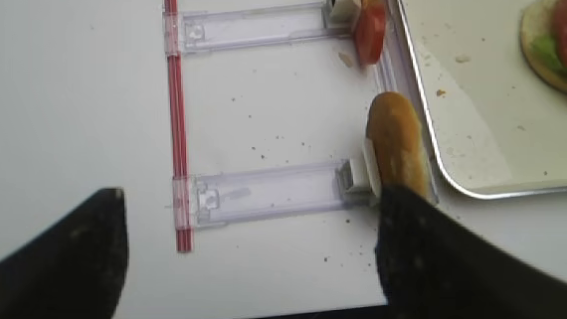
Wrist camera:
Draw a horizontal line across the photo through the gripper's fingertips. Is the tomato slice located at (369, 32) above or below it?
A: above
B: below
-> A
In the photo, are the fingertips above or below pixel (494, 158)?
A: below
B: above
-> A
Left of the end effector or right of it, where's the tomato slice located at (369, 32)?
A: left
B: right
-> B
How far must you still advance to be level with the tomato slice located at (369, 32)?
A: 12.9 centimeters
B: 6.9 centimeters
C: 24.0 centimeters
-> C
